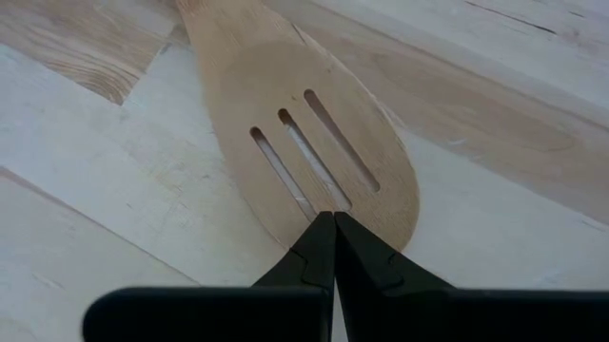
### Depth reading at point column 505, row 53?
12.1 cm

### How far back from the lens is point column 447, row 162?
11.4 cm

### How far away from the viewer does point column 307, row 163 sit?
12.1 cm

### If you measured straight from point column 23, row 233 to point column 307, row 163 with a ruler, what would you get?
10.9 cm

### Give me the direct distance from point column 504, row 135 to point column 499, row 230.
3.5 cm

